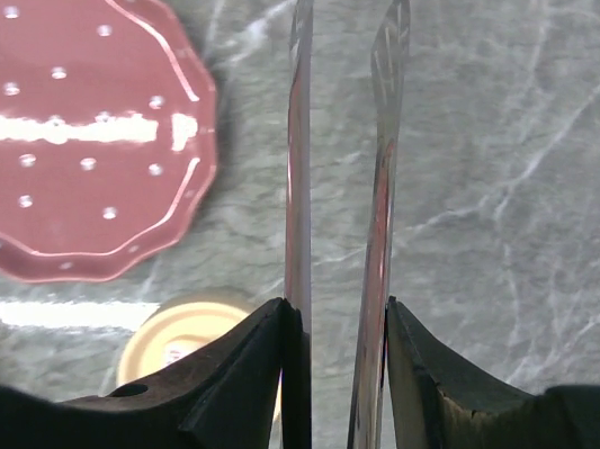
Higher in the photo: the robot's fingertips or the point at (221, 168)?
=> The point at (221, 168) is higher in the photo.
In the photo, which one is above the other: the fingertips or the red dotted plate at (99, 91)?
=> In the photo, the red dotted plate at (99, 91) is above the fingertips.
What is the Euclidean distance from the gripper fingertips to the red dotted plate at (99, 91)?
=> It's 23.2 centimeters.
